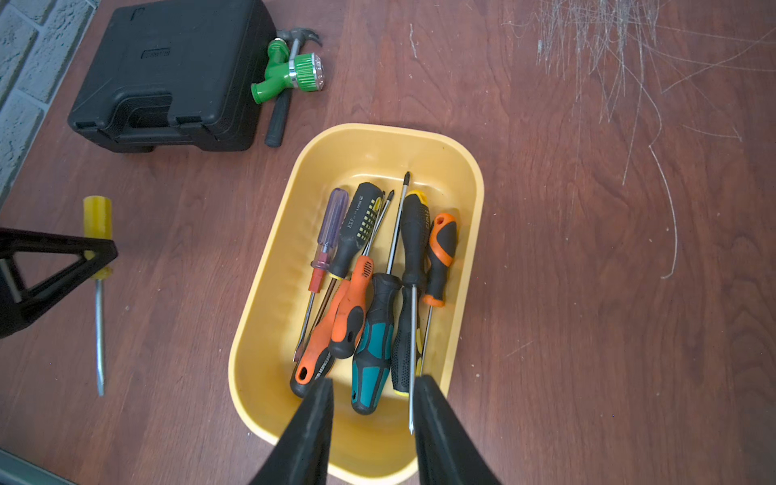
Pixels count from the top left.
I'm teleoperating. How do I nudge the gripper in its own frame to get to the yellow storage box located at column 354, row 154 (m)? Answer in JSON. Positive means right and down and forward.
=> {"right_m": -0.024, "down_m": -0.036, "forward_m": 0.219}
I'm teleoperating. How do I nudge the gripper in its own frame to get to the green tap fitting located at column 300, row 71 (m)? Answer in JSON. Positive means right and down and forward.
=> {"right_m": -0.092, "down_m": -0.109, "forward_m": 0.307}
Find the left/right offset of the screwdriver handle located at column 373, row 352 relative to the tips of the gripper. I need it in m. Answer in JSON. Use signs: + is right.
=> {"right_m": -0.003}
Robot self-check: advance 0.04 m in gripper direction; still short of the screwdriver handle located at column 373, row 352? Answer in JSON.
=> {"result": true}
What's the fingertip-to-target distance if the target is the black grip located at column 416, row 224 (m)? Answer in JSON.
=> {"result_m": 0.166}
